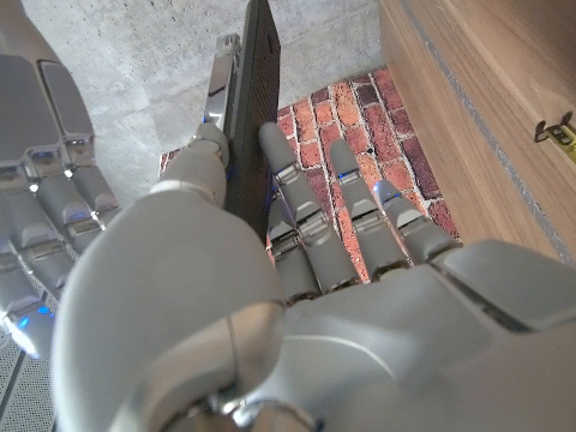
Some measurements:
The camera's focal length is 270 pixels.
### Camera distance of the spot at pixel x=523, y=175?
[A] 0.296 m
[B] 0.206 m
A

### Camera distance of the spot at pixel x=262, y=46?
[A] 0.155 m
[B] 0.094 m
A

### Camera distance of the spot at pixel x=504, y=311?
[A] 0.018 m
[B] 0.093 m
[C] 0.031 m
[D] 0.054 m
D

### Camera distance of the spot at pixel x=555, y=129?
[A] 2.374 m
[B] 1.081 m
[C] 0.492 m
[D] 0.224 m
D

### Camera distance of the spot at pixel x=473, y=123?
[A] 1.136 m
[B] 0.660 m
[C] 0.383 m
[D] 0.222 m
C

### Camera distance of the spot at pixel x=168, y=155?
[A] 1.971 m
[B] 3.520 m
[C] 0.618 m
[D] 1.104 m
D

